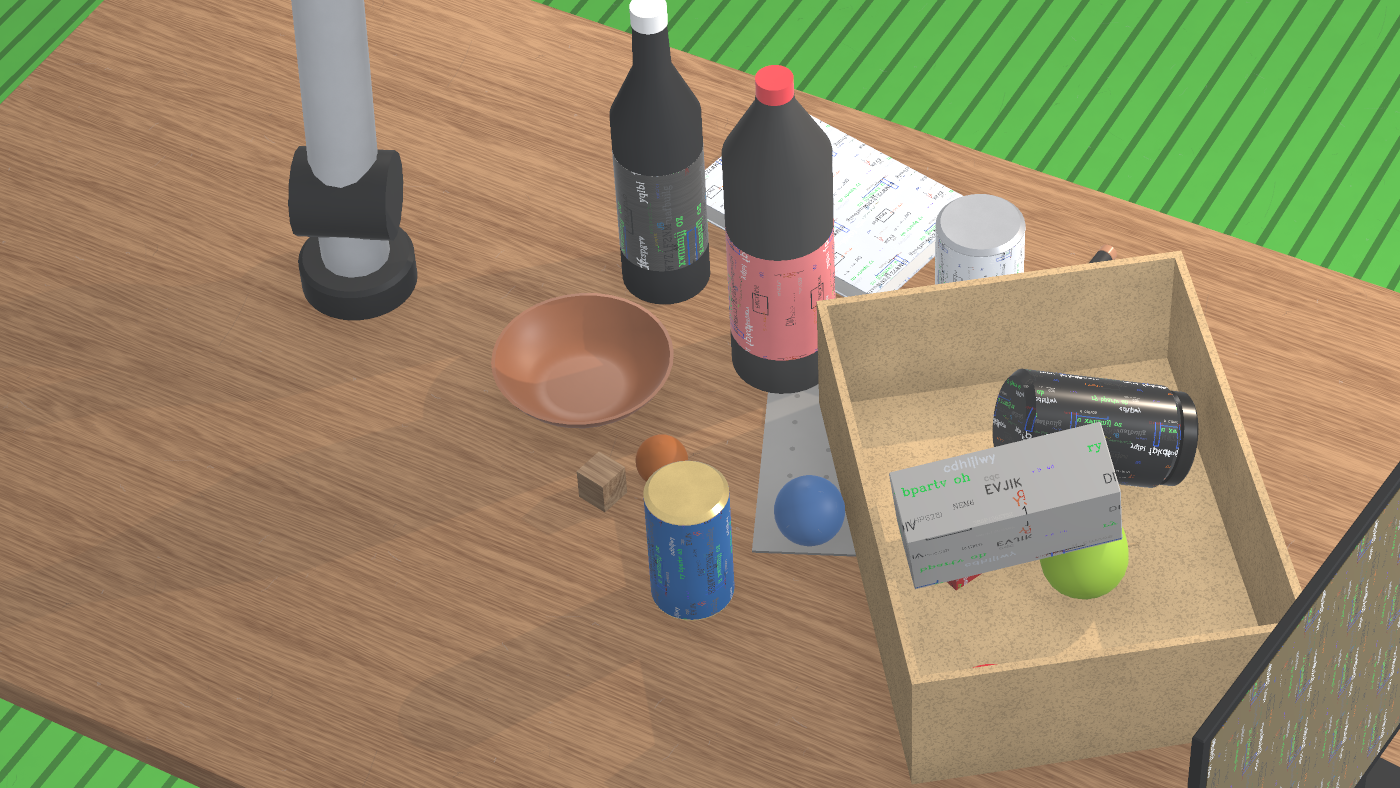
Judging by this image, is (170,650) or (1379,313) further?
(1379,313)

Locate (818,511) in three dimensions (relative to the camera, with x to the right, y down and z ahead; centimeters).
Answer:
(9.3, 9.3, 278.6)

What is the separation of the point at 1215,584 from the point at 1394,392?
0.871ft

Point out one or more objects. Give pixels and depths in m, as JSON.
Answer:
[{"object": "bottle", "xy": [659, 169], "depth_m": 2.908}, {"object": "ball", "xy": [809, 510], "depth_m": 2.785}]

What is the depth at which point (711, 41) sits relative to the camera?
15.145 feet

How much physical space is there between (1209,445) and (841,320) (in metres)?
0.311

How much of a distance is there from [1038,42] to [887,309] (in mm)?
1799

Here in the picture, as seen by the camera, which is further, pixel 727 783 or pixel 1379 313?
pixel 1379 313

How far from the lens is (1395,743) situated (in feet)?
8.760

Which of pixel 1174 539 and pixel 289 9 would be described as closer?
pixel 1174 539

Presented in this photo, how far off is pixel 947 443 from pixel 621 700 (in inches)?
14.40

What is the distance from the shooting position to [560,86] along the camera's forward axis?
126.78 inches

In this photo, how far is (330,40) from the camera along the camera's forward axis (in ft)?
9.377

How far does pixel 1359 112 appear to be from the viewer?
14.668 ft

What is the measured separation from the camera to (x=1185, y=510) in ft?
9.288

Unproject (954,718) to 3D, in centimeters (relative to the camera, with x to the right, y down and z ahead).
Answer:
(18.8, 23.9, 260.9)

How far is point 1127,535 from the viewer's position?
281.6cm

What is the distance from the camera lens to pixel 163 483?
290.5cm
